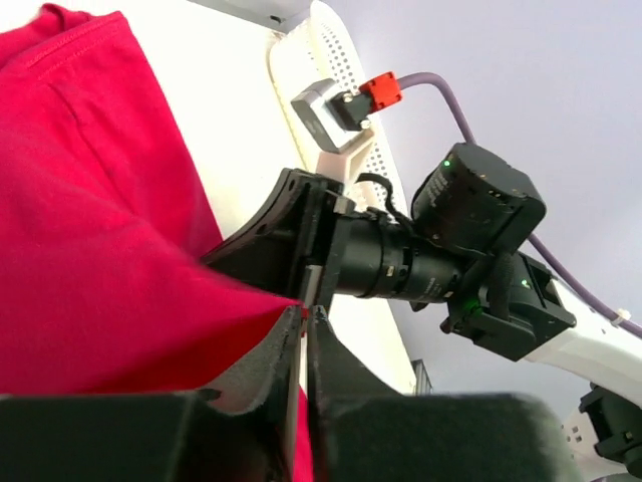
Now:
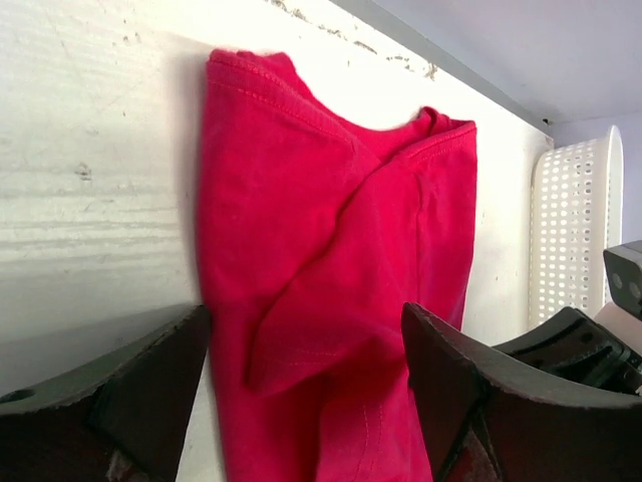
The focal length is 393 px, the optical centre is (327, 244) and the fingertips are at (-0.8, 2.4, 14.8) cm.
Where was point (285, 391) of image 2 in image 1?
out of view
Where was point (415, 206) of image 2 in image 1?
[69, 121]
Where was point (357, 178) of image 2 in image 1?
out of view
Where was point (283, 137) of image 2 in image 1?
out of view
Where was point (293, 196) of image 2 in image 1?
out of view
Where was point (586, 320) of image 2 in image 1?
[292, 171]
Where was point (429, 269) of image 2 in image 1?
[138, 184]
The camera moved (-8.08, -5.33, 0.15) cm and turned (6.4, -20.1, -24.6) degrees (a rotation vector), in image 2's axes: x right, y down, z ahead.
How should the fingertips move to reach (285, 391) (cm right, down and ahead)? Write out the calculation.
Same point in image 1: out of view, so can't triangulate
Estimated depth: about 16.9 cm
Right of the camera = (x - centre x) * depth / focal length = (285 - 327) * 16.9 / 393 = -1.8 cm
Down from the camera = (y - centre y) * depth / focal length = (391 - 244) * 16.9 / 393 = 6.3 cm
From the fingertips = (right, down, depth) - fingertips = (-1.8, 6.3, 16.9) - (-0.8, 2.4, 14.8) = (-1.0, 3.9, 2.1) cm
Between the fingers? no
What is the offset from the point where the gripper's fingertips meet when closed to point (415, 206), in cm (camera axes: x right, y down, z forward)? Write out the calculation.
Same point in image 1: (69, 121)
Lens distortion: small
Corrected for the turn = (69, 121) rotated by (-6.4, 20.1, 24.6) degrees = (288, 124)
Parallax in x = 288 - 415 = -127 px
Pixels from centre = 288 - 327 = -39 px
Depth = (focal length * move right - pixels from centre * move ahead) / parallax = (393 * (-8.08) - (-39) * 0.15) / (-127) = (-3175.44 - (-5.85)) / (-127) = -3169.59 / (-127) = 25.0 cm
Right of the camera = (x - centre x) * depth / focal length = (415 - 327) * 25.0 / 393 = 5.6 cm
Down from the camera = (y - centre y) * depth / focal length = (206 - 244) * 25.0 / 393 = -2.4 cm
From the fingertips = (right, down, depth) - fingertips = (5.6, -2.4, 25.0) - (-0.8, 2.4, 14.8) = (6.4, -4.8, 10.2) cm
Between the fingers? no
